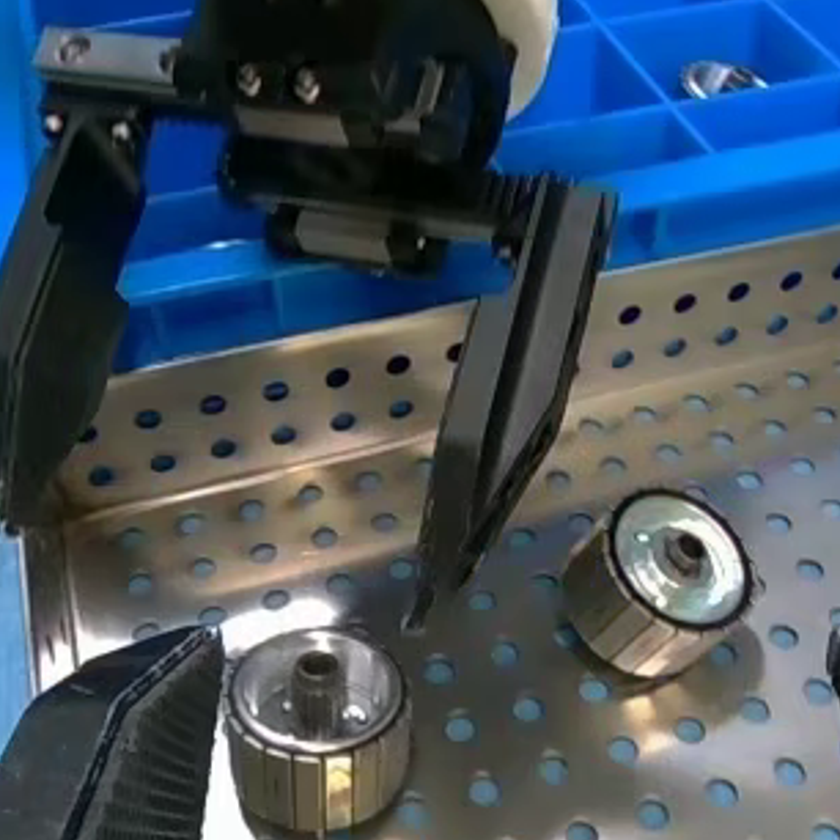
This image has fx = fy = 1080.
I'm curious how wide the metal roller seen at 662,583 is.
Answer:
Maybe 3.8cm.
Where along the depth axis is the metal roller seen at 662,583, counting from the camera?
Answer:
About 21.1cm.
